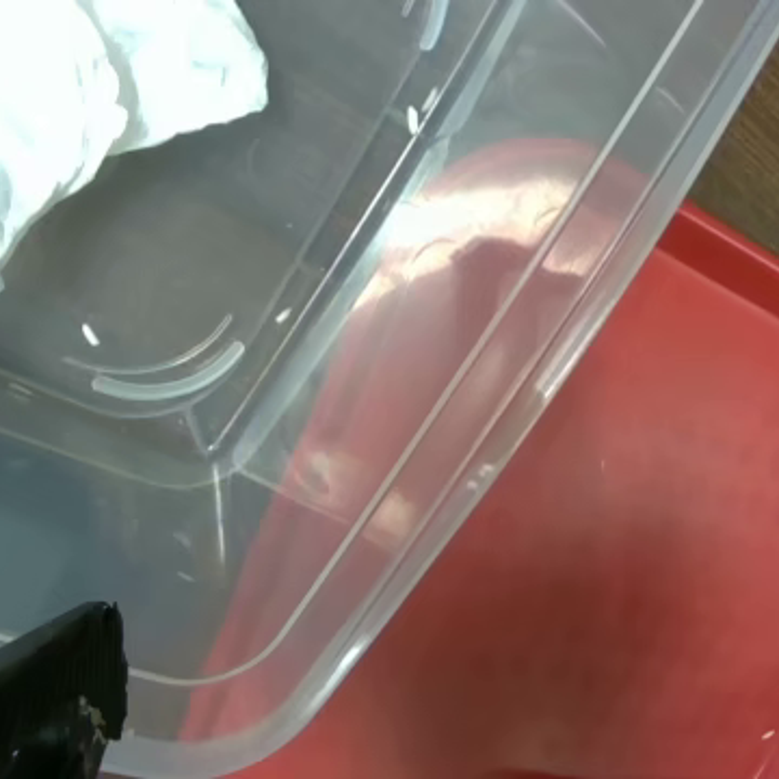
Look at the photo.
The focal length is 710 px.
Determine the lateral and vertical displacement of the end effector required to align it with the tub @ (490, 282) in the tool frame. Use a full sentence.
The sideways and vertical offset from the gripper's axis to the tub @ (490, 282) is 0.6 centimeters to the right and 1.0 centimeters up.
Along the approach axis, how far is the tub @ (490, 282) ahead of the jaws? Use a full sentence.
Moving straight along its axis, the tool tip reaches the level of the tub @ (490, 282) after 13.0 centimeters.
